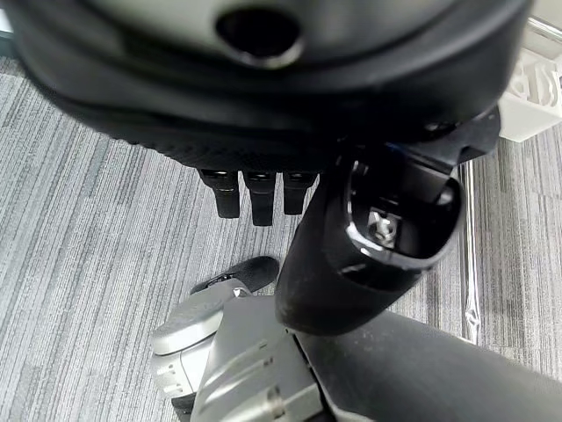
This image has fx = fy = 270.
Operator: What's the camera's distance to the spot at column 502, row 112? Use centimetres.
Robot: 72.6
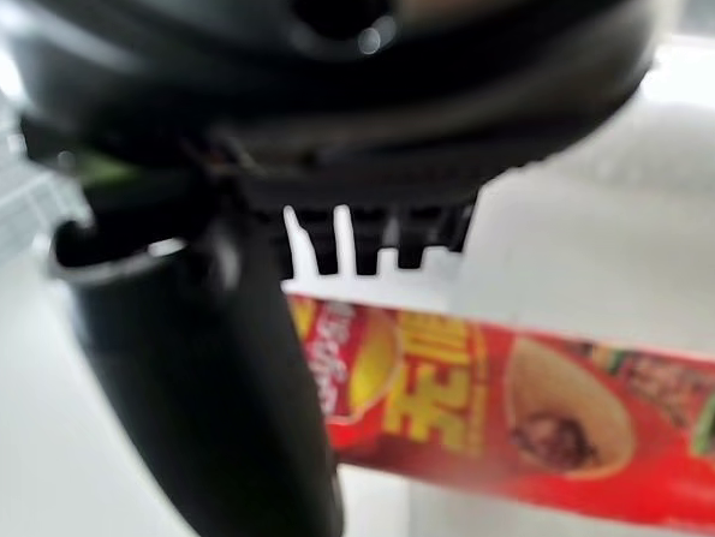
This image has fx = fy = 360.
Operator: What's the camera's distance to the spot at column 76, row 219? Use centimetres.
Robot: 5.8
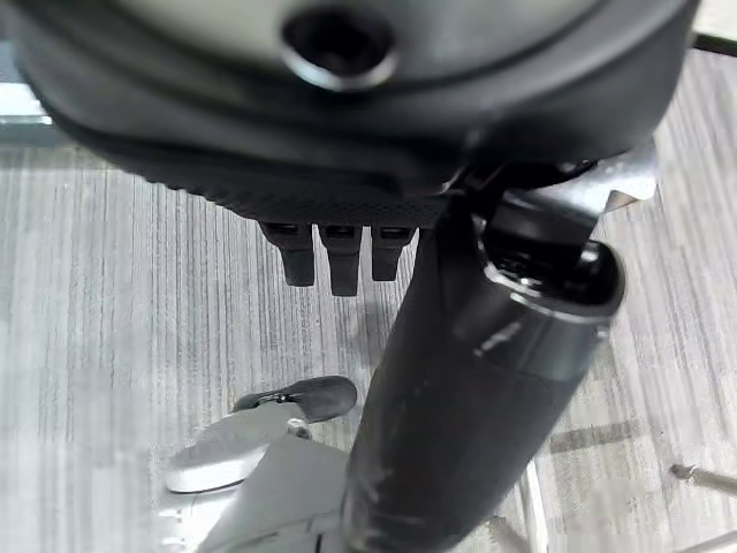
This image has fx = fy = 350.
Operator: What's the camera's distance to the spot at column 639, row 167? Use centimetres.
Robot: 6.2
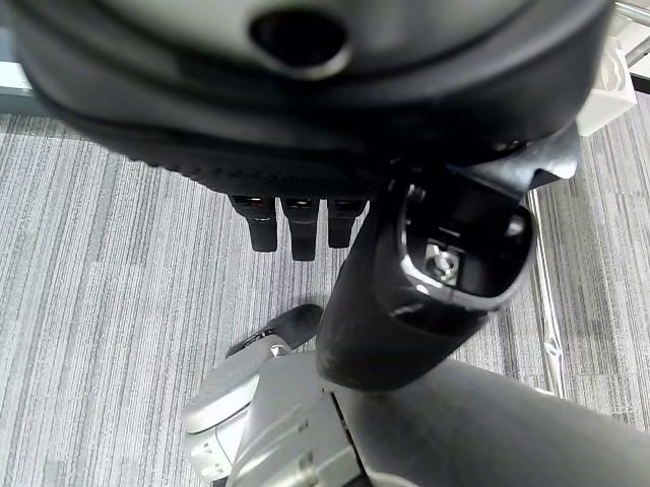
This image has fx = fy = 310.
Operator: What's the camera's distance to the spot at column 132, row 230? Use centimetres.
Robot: 55.1
